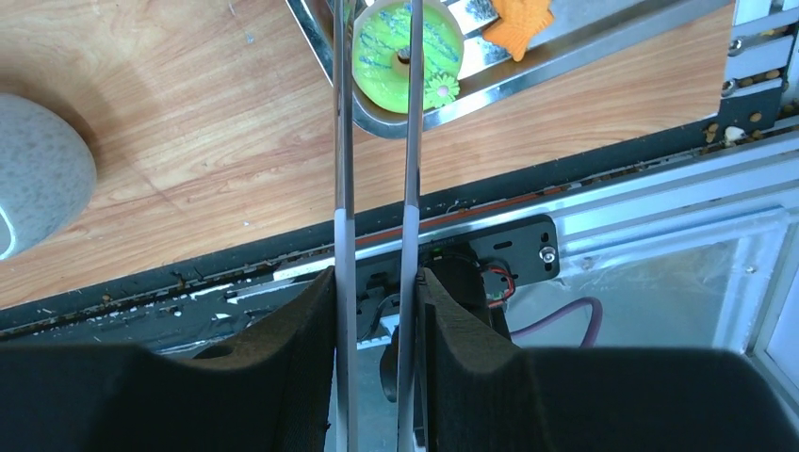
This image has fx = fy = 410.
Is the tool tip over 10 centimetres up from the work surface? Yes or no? yes
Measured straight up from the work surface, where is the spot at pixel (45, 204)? It's 6.8 centimetres up.
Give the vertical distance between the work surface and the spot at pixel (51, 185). It's 6.0 centimetres up.
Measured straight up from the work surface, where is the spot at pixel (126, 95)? It's 0.0 centimetres up.
